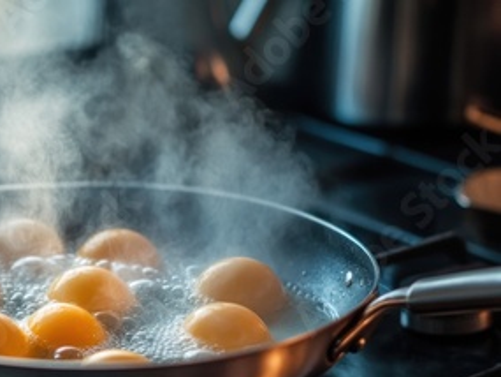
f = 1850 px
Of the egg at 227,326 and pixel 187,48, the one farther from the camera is pixel 187,48.
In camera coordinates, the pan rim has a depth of 0.86 meters.
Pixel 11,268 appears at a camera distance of 1.13 meters.
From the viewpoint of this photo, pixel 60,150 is 1.35 meters away.
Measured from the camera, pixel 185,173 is 1.38 meters away.
